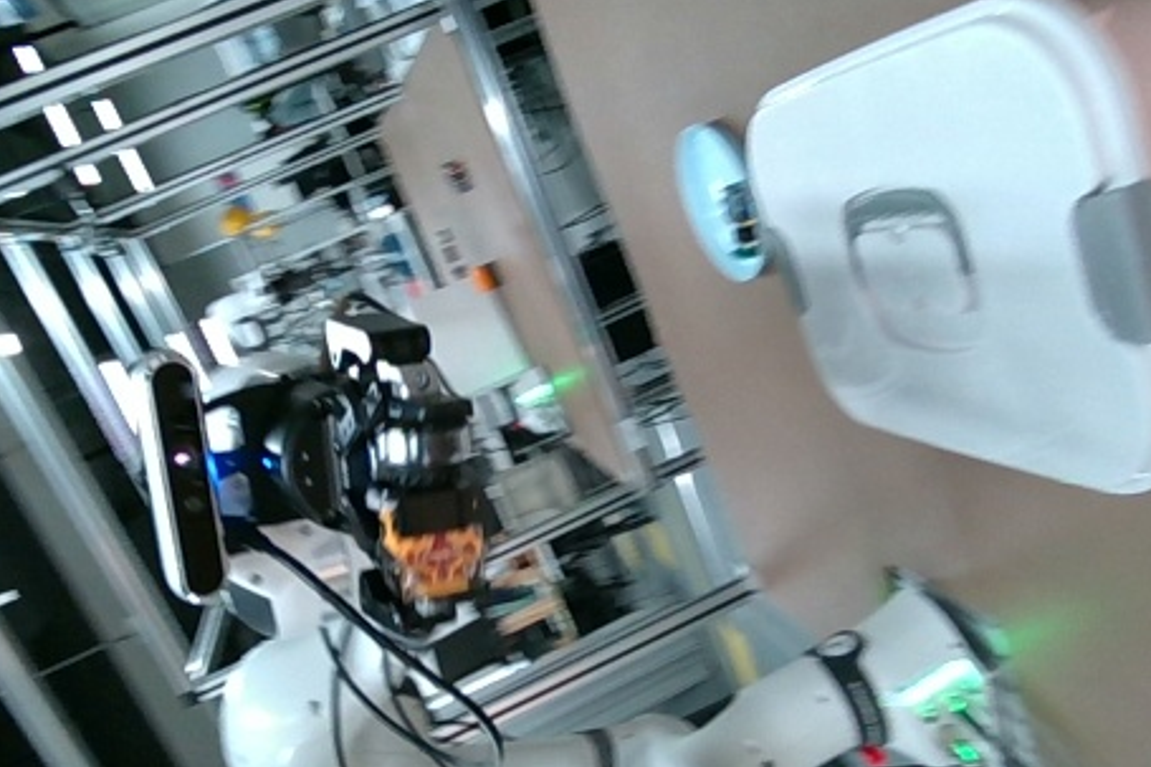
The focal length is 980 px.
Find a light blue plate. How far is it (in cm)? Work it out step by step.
Position in the image: (714, 188)
Endpoints: (699, 125), (736, 278)
Size in pixels = √((736 − 699)² + (278 − 125)²) = 157 px
Real size ≈ 17.9 cm
Distance from the camera = focal length × real size / size in pixels = 980 × 17.9 / 157 = 111.7 cm
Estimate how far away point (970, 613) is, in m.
1.001
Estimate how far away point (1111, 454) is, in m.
0.460
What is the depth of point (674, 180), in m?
1.256
